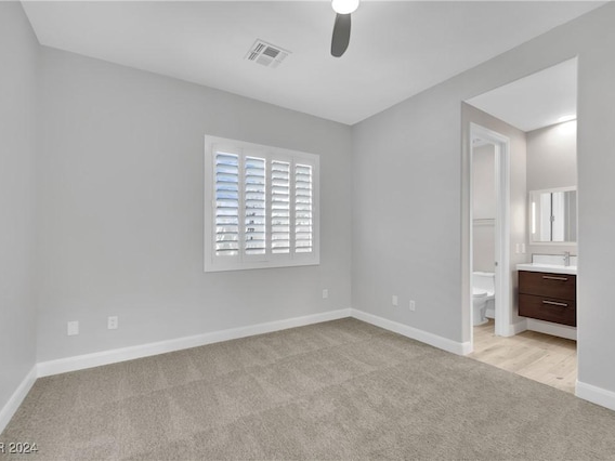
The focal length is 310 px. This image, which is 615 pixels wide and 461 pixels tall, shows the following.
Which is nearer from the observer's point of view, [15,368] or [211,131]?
[15,368]

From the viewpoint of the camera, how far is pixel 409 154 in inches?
141

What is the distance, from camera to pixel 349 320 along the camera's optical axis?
426cm

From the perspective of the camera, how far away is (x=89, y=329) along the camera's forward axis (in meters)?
2.85

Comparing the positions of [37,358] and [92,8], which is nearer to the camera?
[92,8]

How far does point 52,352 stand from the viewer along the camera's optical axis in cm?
272

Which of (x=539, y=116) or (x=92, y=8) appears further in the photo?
(x=539, y=116)

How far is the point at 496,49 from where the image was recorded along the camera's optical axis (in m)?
2.59

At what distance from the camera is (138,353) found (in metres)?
3.04

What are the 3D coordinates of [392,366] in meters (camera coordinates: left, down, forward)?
(-0.78, 1.24, 2.79)

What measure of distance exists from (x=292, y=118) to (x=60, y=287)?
2.99 m

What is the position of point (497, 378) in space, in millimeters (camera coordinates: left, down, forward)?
(-1599, 1239, 2525)

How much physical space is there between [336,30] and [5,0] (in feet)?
6.73

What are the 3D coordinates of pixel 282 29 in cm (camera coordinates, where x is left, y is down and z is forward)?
(19, -157, 245)

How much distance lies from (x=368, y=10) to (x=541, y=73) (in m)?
1.53

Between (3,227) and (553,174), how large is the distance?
16.8ft

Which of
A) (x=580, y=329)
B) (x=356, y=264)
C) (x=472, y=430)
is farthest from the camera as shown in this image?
(x=356, y=264)

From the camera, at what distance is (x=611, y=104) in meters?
2.04

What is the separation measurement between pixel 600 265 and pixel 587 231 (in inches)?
10.1

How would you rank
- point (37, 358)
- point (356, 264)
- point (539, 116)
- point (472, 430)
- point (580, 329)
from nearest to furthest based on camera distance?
point (472, 430) < point (580, 329) < point (37, 358) < point (539, 116) < point (356, 264)

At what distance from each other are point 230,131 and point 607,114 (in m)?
3.33

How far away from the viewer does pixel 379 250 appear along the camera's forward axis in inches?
159

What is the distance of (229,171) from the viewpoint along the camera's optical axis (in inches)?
137
